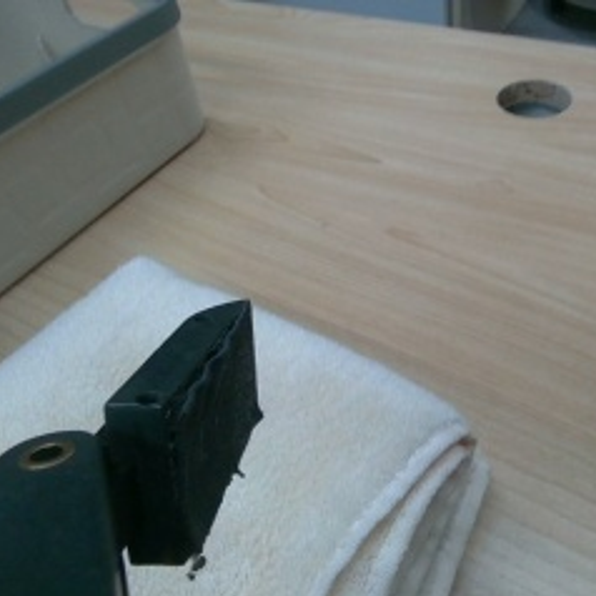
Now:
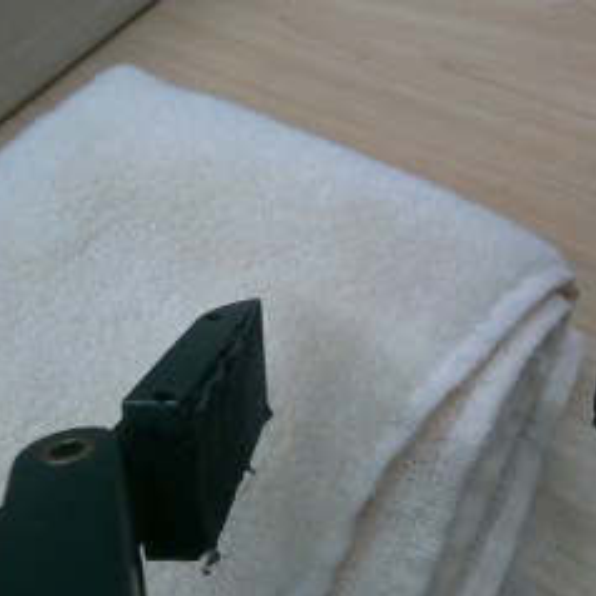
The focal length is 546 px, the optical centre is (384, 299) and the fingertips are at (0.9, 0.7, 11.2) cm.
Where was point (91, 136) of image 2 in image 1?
[119, 324]
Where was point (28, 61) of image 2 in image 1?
[52, 228]
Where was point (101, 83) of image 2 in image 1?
[125, 275]
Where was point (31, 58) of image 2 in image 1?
[54, 226]
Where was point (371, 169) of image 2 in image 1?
[327, 351]
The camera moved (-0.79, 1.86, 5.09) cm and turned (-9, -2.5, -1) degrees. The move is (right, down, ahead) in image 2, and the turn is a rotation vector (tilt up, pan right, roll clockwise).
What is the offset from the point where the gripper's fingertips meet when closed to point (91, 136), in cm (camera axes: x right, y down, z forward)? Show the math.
Match in image 1: (119, 324)
Lens distortion: small
Corrected for the turn = (119, 324) rotated by (9, 2.5, 1) degrees = (147, 234)
Disparity in y = 234 − 136 = 98 px
Pixels from centre = 234 − 299 = -65 px
Depth = (focal length × move down − pixels from centre × move ahead) / disparity = (546 × 1.86 − (-65) × 5.09) / 98 = (1015.56 − (-330.85)) / 98 = 1346.41 / 98 = 13.7 cm
Right of the camera = (x − centre x) × depth / focal length = (91 − 384) × 13.7 / 546 = -7.4 cm
Down from the camera = (y − centre y) × depth / focal length = (136 − 299) × 13.7 / 546 = -4.1 cm
Offset = (right, down, depth) − fingertips = (-7.4, -4.1, 13.7) − (0.9, 0.7, 11.2) = (-8.3, -4.8, 2.5) cm
Between the fingers? no
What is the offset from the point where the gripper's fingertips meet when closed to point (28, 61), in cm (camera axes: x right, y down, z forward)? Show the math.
Match in image 1: (52, 228)
Lens distortion: small
Corrected for the turn = (52, 228) rotated by (9, 2.5, 1) degrees = (75, 135)
Disparity in y = 135 − 61 = 74 px
Pixels from centre = 135 − 299 = -164 px
Depth = (focal length × move down − pixels from centre × move ahead) / disparity = (546 × 1.86 − (-164) × 5.09) / 74 = (1015.56 − (-834.76)) / 74 = 1850.32 / 74 = 25.0 cm
Right of the camera ≈ -16.4 cm
Down from the camera ≈ -11.1 cm
Offset = (right, down, depth) − fingertips = (-16.4, -11.1, 25.0) − (0.9, 0.7, 11.2) = (-17.3, -11.8, 13.8) cm
Between the fingers? no
